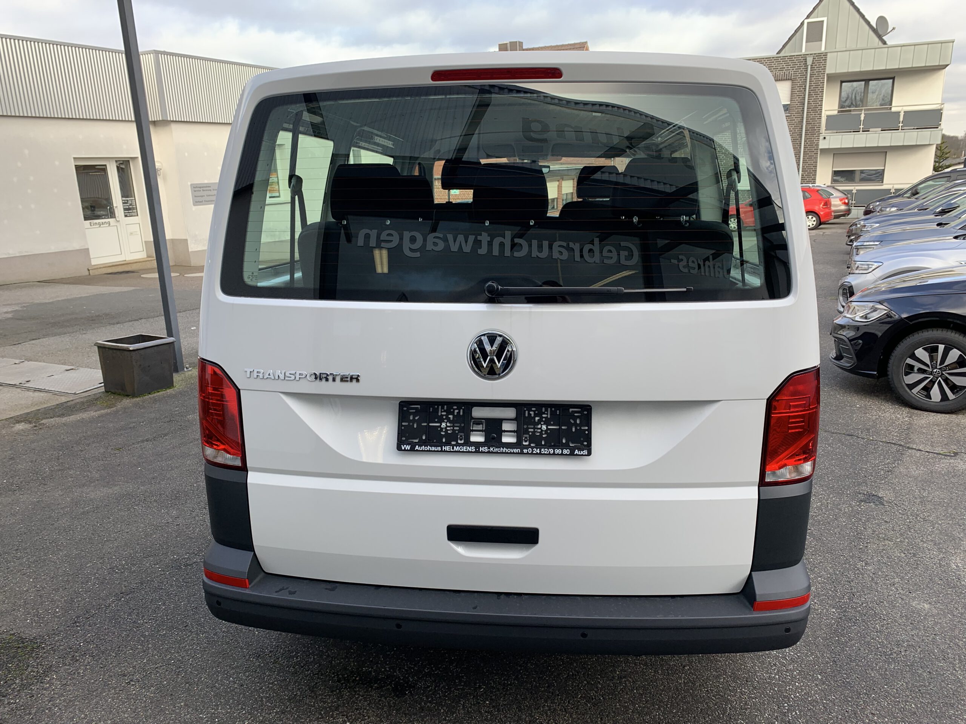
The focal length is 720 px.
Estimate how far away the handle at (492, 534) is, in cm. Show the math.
Edges: (446, 533), (538, 536)
True span ~ 25.4 cm
Span in pixels = sqrt((538 - 446)**2 + (536 - 533)**2) = 92 px
Depth = focal length * true span / span in pixels = 720 * 25.4 / 92 = 198.8 cm
